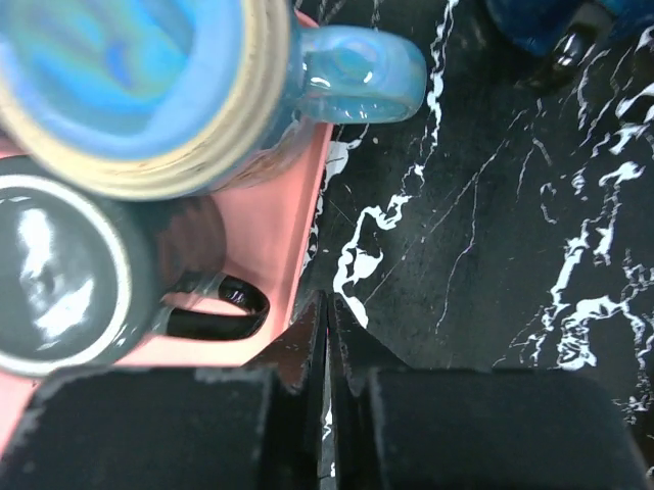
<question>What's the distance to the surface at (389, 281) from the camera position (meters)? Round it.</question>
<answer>0.23m</answer>
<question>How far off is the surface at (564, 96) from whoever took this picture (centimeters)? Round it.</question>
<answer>21cm</answer>
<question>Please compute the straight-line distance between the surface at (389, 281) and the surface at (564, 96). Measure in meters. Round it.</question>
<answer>0.14m</answer>
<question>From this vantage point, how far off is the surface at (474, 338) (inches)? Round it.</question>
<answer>9in</answer>
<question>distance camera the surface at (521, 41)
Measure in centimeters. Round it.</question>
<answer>19cm</answer>
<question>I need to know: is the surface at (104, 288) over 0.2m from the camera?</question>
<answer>no</answer>
